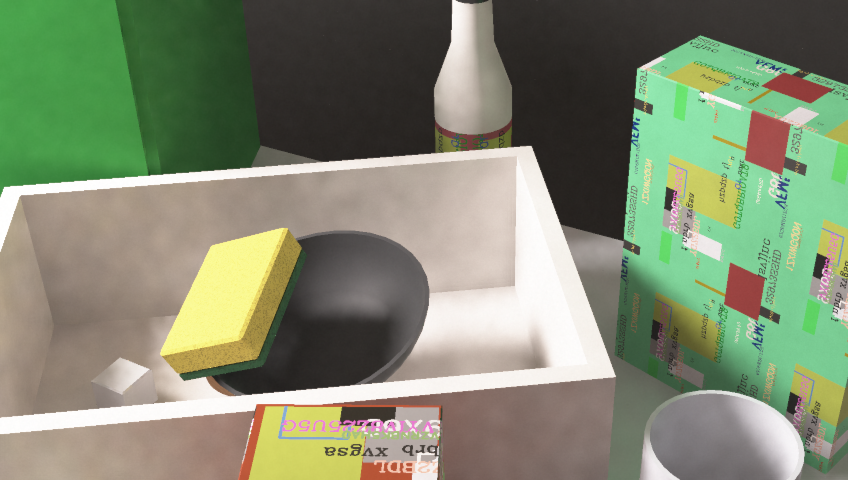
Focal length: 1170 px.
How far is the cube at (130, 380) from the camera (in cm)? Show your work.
True span ≈ 4.0 cm
Edges: (92, 384), (153, 379)
Apparent span = √((153 - 92)² + (384 - 379)²) = 61 px
Distance = focal length × true span / apparent span = 1170 × 4.0 / 61 = 76.7 cm
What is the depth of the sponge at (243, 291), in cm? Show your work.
True span ≈ 10.5 cm
Edges: (202, 377), (273, 230)
Apparent span = √((273 - 202)² + (377 - 230)²) = 163 px
Distance = focal length × true span / apparent span = 1170 × 10.5 / 163 = 75.4 cm
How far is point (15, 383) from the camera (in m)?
0.774
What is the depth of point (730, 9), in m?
1.087
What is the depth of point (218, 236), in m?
0.859
